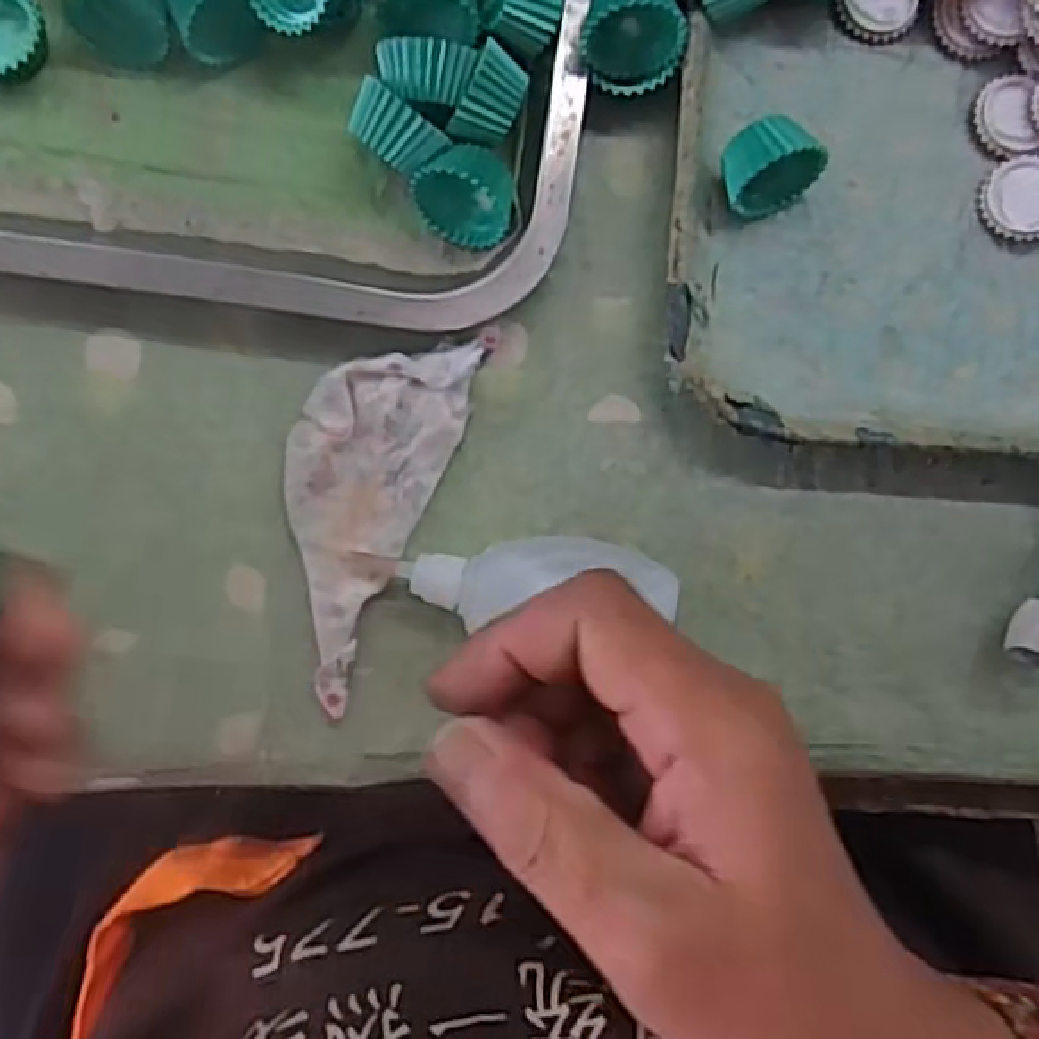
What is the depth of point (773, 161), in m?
0.31
